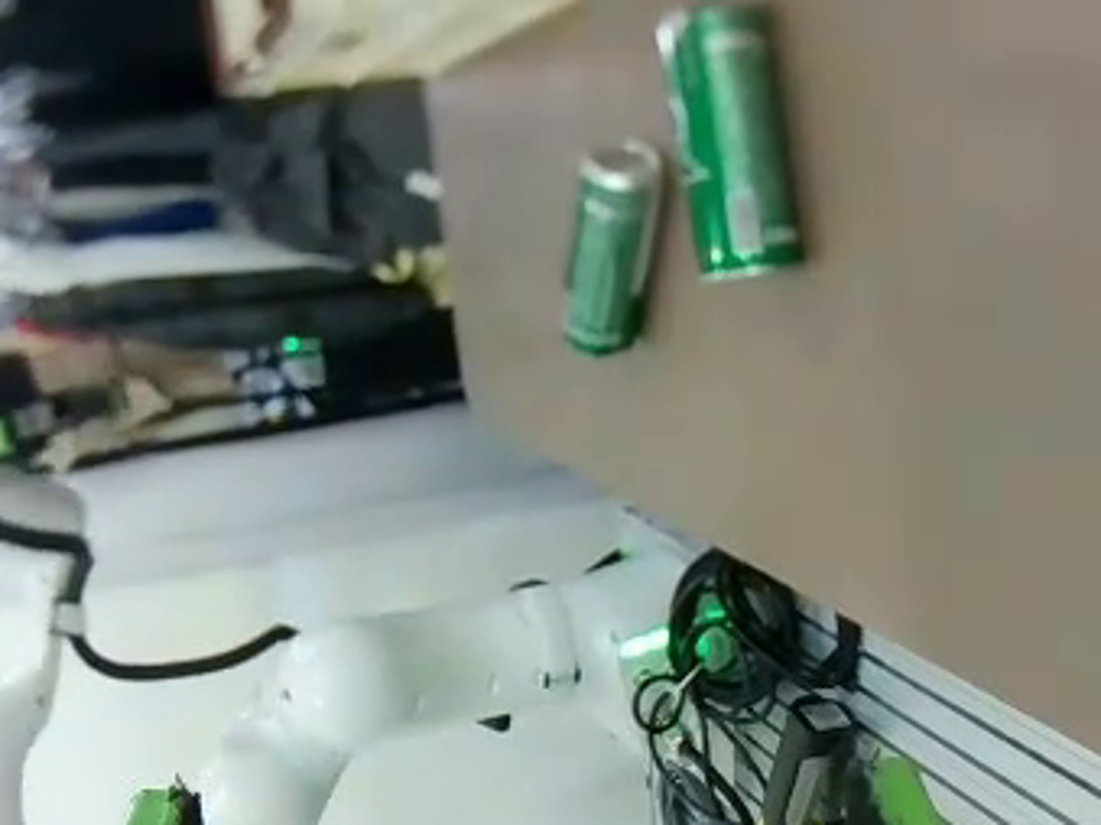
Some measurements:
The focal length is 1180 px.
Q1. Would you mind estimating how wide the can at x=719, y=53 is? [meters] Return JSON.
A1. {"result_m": 0.05}

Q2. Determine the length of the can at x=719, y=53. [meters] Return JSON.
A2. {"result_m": 0.13}

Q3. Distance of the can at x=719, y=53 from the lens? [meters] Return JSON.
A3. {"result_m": 0.52}

